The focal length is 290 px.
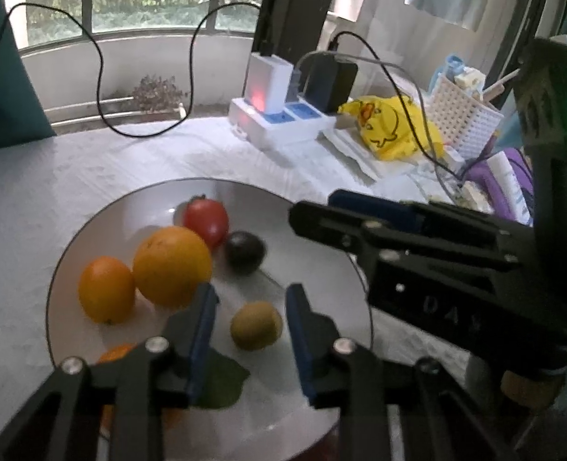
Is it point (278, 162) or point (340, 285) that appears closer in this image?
point (340, 285)

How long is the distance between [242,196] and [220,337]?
0.094m

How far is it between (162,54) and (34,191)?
1.535m

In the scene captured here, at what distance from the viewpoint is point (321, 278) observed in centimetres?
18.1

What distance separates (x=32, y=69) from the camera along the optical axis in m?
0.911

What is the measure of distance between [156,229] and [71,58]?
5.344 ft

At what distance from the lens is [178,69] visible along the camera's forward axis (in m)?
1.390

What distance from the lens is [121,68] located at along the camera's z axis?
4.005ft

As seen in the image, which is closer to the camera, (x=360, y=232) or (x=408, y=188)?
(x=360, y=232)

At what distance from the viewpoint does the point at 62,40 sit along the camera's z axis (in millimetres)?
943

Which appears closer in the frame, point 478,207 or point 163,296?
point 163,296

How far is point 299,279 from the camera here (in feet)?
0.605

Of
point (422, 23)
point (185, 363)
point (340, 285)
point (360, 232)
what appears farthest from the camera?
point (422, 23)

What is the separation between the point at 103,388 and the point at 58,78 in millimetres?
1778

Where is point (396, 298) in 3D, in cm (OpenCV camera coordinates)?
(3.4, 2.0, 7.8)

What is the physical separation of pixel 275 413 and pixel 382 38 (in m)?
2.252

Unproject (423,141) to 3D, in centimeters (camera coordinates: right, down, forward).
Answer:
(16.8, -10.2, 30.0)

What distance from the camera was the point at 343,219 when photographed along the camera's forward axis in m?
0.130

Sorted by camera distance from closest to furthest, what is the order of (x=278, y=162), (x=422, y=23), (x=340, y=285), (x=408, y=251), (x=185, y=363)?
(x=185, y=363) → (x=408, y=251) → (x=340, y=285) → (x=278, y=162) → (x=422, y=23)

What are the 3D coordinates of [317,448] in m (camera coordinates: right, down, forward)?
(0.021, 0.111, 0.114)

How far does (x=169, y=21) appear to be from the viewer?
4.185 ft

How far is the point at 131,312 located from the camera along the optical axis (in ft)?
0.457

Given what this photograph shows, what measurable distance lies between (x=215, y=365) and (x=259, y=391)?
3.8 centimetres
